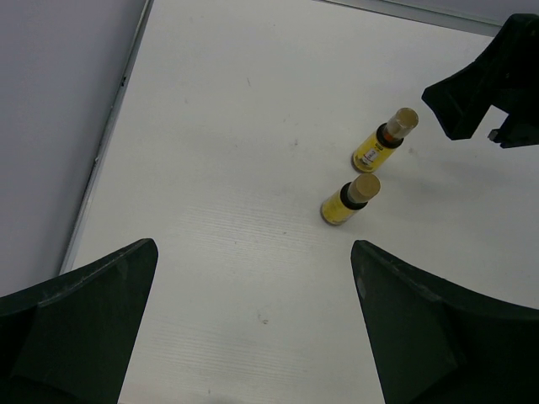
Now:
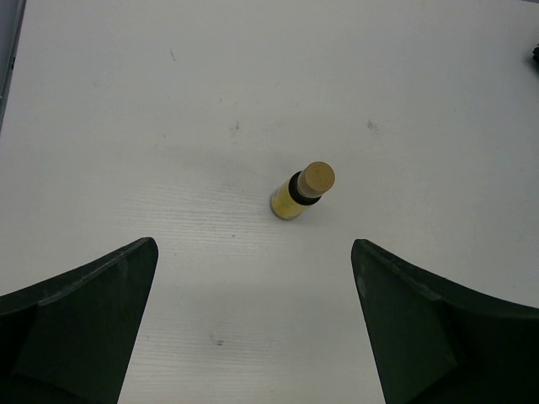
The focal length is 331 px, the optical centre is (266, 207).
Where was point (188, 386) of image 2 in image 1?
[235, 356]
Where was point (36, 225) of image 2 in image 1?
[128, 206]
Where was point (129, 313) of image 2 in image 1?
on the gripper
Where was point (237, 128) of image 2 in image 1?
[296, 143]
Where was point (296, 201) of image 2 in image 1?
[345, 205]
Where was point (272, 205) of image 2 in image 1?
[322, 210]
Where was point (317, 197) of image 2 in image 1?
[365, 202]
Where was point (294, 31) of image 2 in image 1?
[351, 66]
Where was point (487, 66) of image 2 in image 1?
hidden
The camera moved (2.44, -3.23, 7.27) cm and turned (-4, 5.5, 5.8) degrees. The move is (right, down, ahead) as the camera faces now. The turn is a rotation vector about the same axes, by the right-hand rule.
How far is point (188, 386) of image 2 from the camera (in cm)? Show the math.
In image 1: (235, 356)
Lens distortion: small
With the camera's turn undone = (235, 356) rotated by (4, -5.5, -5.8) degrees = (218, 334)
Parallax in y = 334 − 386 = -52 px
Pixels from centre = 334 − 207 = 127 px
Depth = (focal length × move down − pixels from centre × move ahead) / parallax = (331 × (-3.23) − 127 × 7.27) / (-52) = (-1069.13 − 923.29) / (-52) = -1992.42 / (-52) = 38.3 cm
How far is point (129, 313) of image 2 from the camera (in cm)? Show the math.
In image 1: it moves with the camera, so can't triangulate
Depth by eye ≈ 12.1 cm
